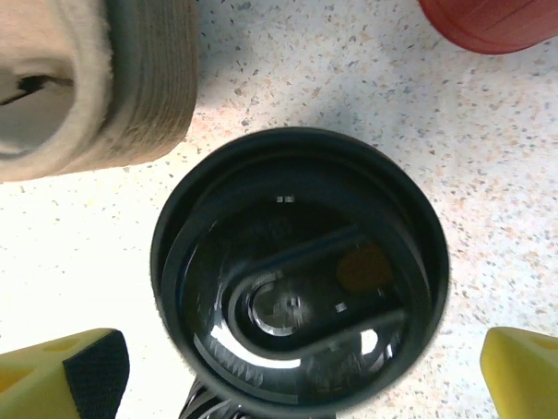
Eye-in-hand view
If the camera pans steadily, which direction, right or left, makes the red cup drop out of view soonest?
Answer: left
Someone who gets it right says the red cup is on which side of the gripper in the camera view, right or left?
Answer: right
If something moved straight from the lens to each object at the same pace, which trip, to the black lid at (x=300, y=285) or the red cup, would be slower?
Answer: the red cup
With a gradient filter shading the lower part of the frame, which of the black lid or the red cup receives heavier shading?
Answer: the black lid
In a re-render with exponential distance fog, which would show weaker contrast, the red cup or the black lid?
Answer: the red cup
